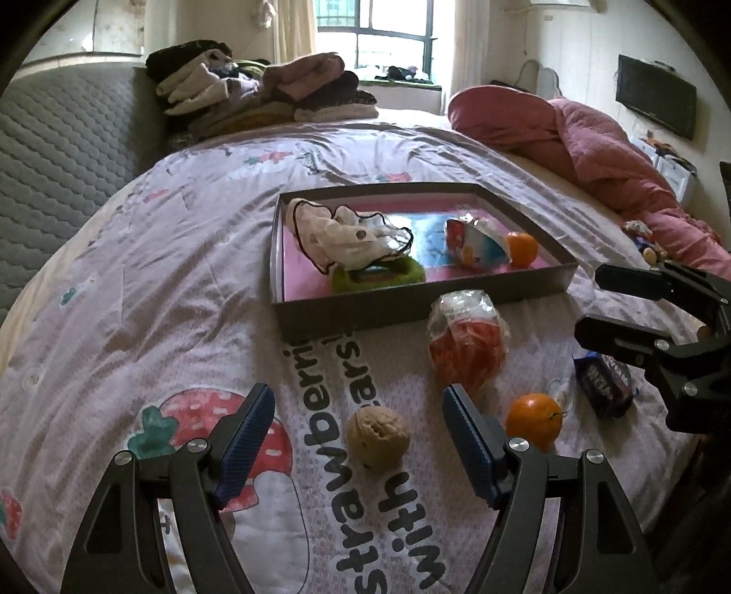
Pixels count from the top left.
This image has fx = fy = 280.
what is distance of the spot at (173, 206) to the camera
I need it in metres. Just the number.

0.388

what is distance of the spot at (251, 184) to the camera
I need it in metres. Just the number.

0.427

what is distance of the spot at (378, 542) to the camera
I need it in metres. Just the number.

0.111

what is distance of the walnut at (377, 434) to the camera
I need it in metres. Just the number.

0.132

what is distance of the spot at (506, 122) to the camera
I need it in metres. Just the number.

0.667

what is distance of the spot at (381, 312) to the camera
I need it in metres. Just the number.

0.206

